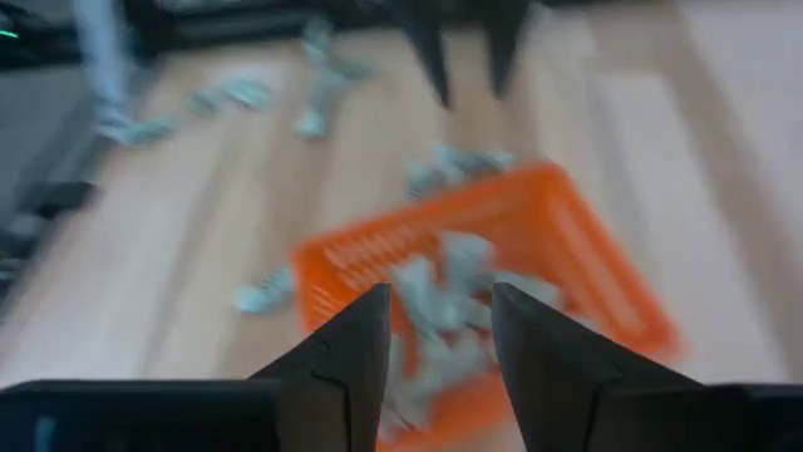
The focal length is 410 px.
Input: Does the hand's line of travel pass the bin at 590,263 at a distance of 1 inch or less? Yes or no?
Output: no
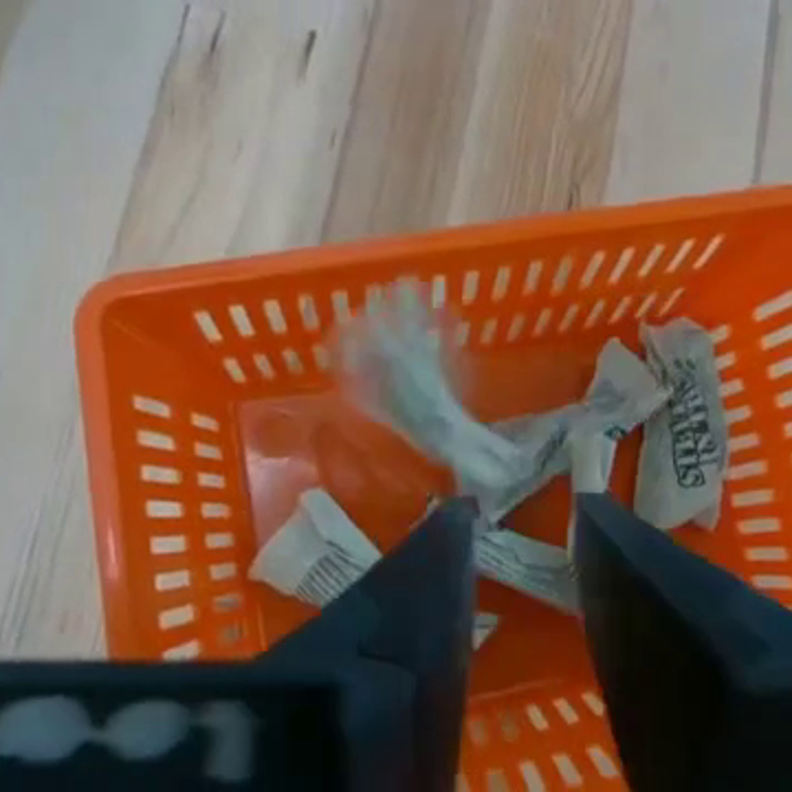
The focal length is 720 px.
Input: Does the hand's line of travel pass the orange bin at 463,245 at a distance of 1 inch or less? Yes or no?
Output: no
